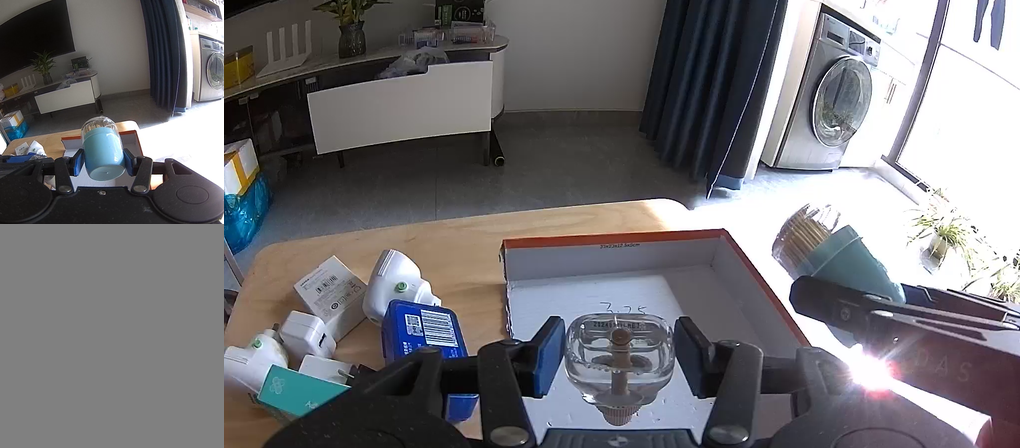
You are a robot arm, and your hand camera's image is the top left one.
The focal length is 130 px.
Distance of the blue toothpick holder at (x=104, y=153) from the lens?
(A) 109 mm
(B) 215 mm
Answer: (A)
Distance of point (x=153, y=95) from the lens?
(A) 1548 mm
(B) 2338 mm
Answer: (A)
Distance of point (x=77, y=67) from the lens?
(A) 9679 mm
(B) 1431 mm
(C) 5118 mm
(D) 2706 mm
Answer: (B)
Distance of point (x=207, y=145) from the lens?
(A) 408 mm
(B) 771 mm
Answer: (B)
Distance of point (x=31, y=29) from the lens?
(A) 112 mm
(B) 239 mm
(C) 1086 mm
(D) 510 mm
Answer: (C)
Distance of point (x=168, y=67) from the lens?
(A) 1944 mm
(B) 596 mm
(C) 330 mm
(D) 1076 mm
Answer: (D)
